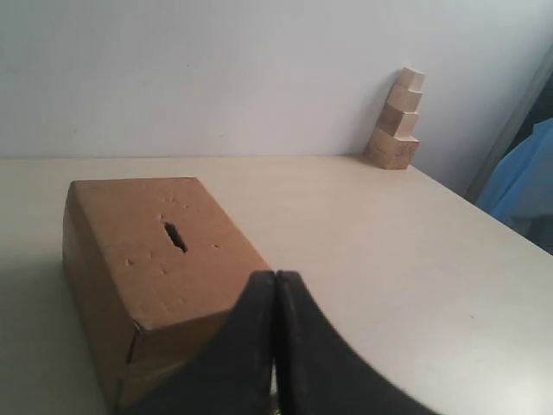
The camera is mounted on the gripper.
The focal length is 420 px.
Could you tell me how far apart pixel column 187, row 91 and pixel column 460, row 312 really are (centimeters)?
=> 53.2 centimeters
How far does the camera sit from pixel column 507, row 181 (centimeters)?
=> 194.0 centimeters
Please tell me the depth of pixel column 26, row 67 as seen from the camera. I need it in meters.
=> 0.550 meters
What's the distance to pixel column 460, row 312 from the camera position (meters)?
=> 0.602 meters
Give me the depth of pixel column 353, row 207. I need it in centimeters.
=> 78.7 centimeters
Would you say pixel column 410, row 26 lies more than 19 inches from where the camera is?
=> Yes
